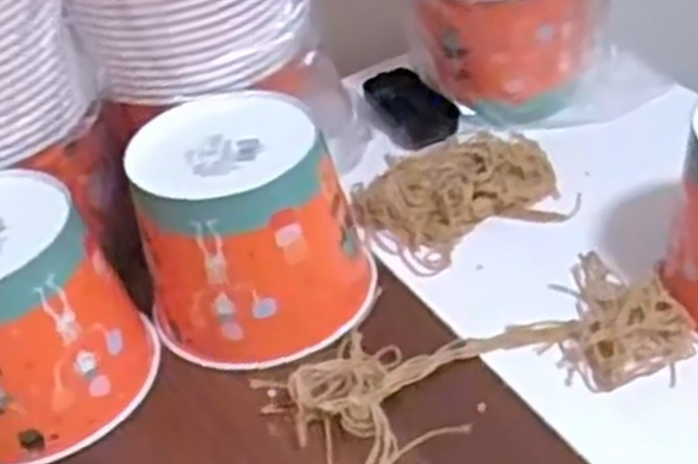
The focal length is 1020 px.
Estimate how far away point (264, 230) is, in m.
0.636
